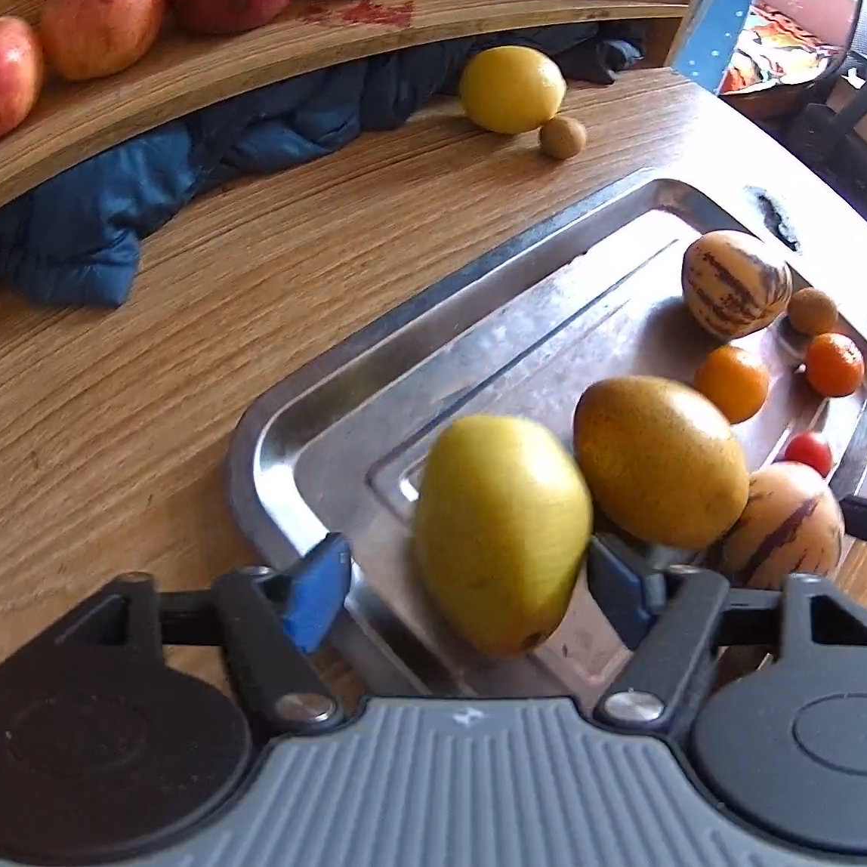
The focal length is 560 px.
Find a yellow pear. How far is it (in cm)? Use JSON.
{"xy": [503, 535], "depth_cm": 13.3}
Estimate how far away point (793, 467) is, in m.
0.18
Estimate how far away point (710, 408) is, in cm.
17.8
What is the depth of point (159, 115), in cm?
19.3
